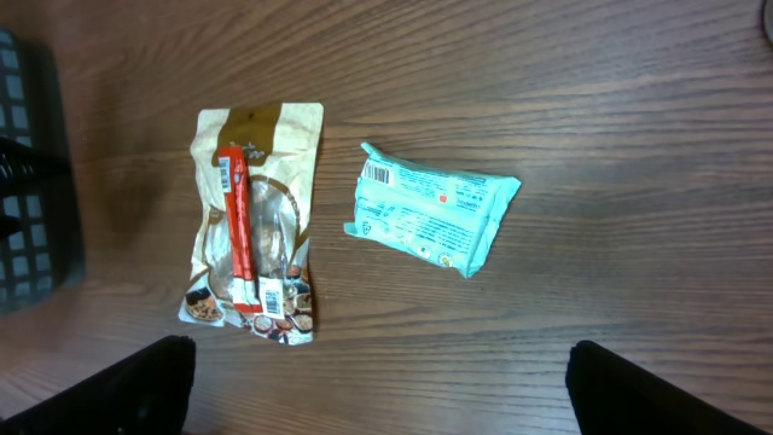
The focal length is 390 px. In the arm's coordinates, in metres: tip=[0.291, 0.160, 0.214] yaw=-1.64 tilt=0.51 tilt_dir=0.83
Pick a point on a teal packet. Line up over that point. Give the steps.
Teal packet: at (430, 210)
Going straight down, the gripper lands at: (498, 233)
Offset right in the picture ≈ -0.050 m
Offset up in the picture ≈ 0.014 m
Picture right, in the arm's axes = (cos(yaw), sin(yaw)) = (cos(-1.64), sin(-1.64)) = (-0.069, -0.998)
Picture up, in the arm's axes = (-sin(yaw), cos(yaw)) = (0.998, -0.069)
Move = offset right × picture right + offset up × picture up = -0.050 × (-0.069, -0.998) + 0.014 × (0.998, -0.069) = (0.017, 0.049) m
New position = tip + move = (0.291, 0.160) + (0.017, 0.049) = (0.308, 0.209) m
Length of the move = √(0.017² + 0.049²) = 0.052 m
Lined up before the move (within 0.02 m)? 0.052 ≥ 0.02, so no
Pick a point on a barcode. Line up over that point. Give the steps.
Barcode: at (224, 161)
Going straight down, the gripper lands at: (498, 233)
Offset right in the picture ≈ -0.247 m
Offset up in the picture ≈ 0.050 m
Picture right, in the arm's axes = (cos(yaw), sin(yaw)) = (cos(-1.64), sin(-1.64)) = (-0.069, -0.998)
Picture up, in the arm's axes = (-sin(yaw), cos(yaw)) = (0.998, -0.069)
Move = offset right × picture right + offset up × picture up = -0.247 × (-0.069, -0.998) + 0.050 × (0.998, -0.069) = (0.067, 0.243) m
New position = tip + move = (0.291, 0.160) + (0.067, 0.243) = (0.358, 0.403) m
Length of the move = √(0.067² + 0.243²) = 0.252 m
Lined up before the move (within 0.02 m)? 0.252 ≥ 0.02, so no
